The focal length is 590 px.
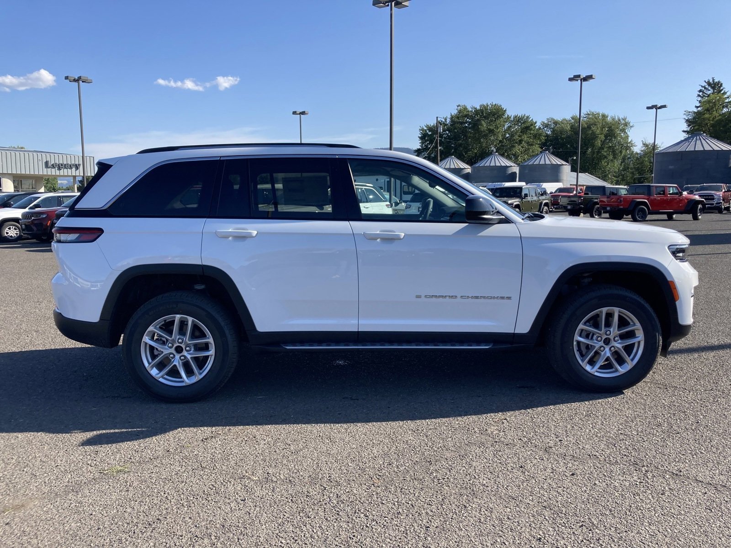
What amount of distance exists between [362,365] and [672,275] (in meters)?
2.69

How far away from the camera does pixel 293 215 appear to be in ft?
14.8

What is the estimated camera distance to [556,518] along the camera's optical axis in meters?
2.91

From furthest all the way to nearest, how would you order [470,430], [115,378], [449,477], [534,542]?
[115,378], [470,430], [449,477], [534,542]

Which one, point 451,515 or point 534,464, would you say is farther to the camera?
point 534,464

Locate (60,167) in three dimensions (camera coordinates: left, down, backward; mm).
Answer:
(34373, -12024, -66875)

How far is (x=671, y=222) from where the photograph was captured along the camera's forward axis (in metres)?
28.5

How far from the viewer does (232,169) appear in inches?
181

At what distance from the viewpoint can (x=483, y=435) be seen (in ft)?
12.8

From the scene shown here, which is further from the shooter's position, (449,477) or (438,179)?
(438,179)

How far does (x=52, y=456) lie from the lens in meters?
3.67

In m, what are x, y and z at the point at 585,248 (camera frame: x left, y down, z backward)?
(-1.65, -0.19, -4.45)

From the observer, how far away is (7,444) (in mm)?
3855

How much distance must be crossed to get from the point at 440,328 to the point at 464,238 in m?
0.70

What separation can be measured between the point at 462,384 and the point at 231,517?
8.13 ft

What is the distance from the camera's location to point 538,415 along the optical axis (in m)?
4.22

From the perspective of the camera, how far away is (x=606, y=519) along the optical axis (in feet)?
9.53

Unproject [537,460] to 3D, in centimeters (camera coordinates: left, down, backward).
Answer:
(-102, 111, -354)

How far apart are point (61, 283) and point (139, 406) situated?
1.11 meters

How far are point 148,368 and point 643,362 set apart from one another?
3.79 m

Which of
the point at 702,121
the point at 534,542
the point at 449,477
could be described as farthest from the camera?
the point at 702,121

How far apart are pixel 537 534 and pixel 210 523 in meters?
1.57

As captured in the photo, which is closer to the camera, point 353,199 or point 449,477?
point 449,477
